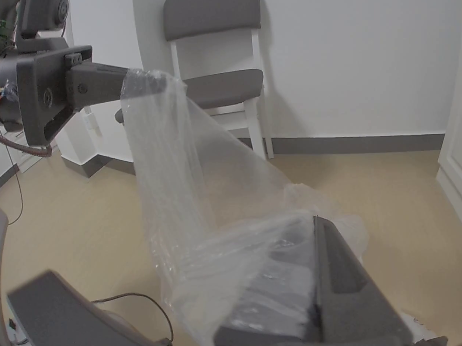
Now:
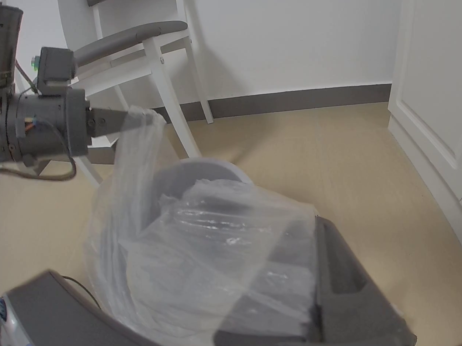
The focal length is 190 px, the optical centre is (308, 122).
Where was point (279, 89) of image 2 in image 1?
[338, 134]
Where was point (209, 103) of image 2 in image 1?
[272, 140]
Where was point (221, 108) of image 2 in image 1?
[283, 146]
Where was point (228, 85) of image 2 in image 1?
[292, 126]
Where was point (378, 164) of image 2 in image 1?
[427, 213]
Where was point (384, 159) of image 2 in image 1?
[432, 208]
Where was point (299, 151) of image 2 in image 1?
[356, 195]
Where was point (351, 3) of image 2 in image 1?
[409, 61]
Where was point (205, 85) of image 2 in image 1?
[271, 125]
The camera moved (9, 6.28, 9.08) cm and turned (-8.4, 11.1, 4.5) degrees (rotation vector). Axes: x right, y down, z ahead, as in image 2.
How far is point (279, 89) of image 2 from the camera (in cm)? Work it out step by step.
Same point in image 1: (338, 134)
Lens distortion: small
With the camera's turn undone = (338, 134) rotated by (8.4, -11.1, -4.5) degrees = (301, 105)
Shift in x = 301 − 279 = 22 px
Pixels from centre = 301 − 308 = -7 px
Depth = (focal length × move right − pixels from centre × move ahead) / shift = (190 × 9 − (-7) × 9.08) / 22 = (1710 − (-63.56)) / 22 = 1773.56 / 22 = 80.6 cm
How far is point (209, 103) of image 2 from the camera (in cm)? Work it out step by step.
Same point in image 1: (272, 140)
Lens distortion: too large to triangulate
Depth by eye ≈ 77.7 cm
